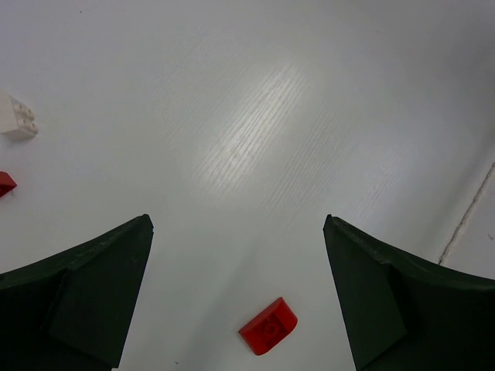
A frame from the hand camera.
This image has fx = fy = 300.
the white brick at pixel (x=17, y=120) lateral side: left
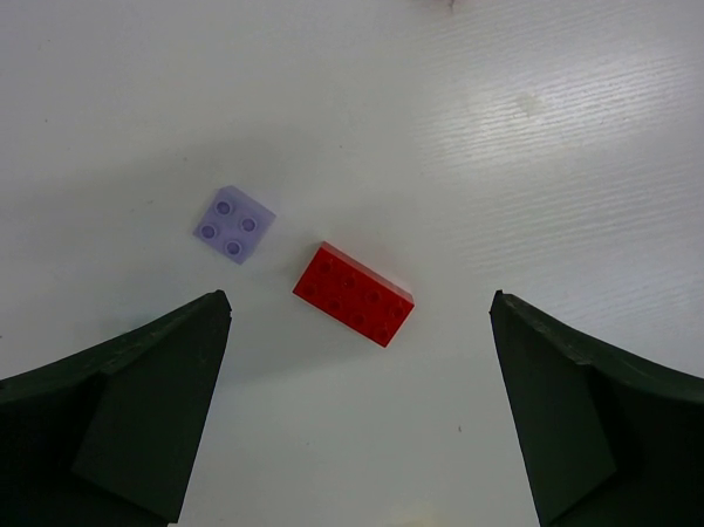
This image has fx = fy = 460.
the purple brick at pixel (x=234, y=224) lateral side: left
